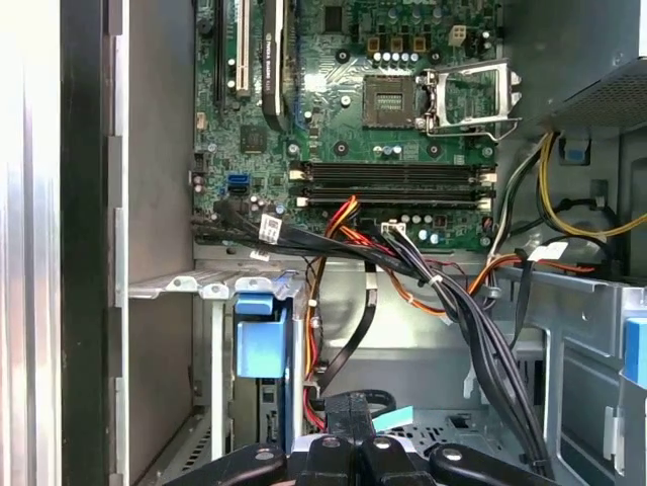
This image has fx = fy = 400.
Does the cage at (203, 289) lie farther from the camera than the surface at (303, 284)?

No.

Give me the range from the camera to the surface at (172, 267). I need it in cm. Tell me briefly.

The surface at (172, 267) lies at roughly 28.9 centimetres from the camera.

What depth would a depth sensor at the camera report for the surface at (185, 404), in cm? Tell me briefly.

The range from the camera to the surface at (185, 404) is 31.7 centimetres.

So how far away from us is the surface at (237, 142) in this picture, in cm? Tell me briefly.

Seen from the camera, the surface at (237, 142) lies at a depth of 32.6 centimetres.

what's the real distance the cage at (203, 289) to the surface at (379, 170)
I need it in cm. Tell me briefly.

distance from the cage at (203, 289) to the surface at (379, 170) is roughly 18.4 centimetres

